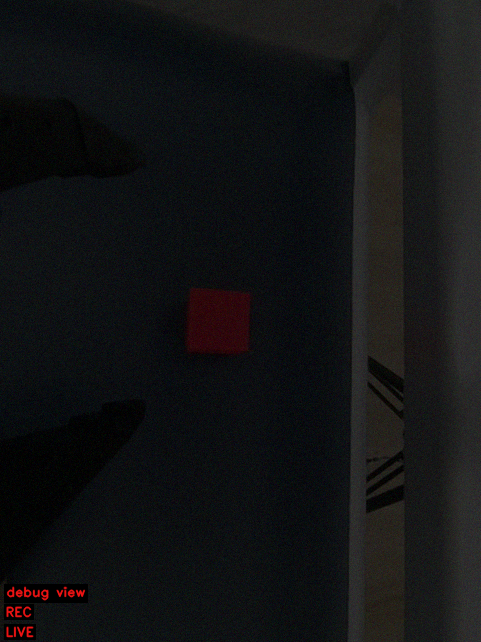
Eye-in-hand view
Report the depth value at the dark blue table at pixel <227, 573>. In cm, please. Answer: 15.7 centimetres
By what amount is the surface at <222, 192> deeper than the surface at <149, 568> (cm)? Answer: 2.9 centimetres
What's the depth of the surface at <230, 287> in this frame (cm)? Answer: 17.9 centimetres
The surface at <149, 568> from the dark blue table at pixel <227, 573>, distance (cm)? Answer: 3.5 centimetres
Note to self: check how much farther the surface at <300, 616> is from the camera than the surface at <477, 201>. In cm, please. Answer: 4.1 centimetres
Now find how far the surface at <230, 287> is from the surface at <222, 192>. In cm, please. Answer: 5.1 centimetres
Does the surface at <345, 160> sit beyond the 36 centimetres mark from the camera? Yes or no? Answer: no
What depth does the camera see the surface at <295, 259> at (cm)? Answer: 18.2 centimetres
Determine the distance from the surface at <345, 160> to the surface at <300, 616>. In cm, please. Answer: 22.9 centimetres
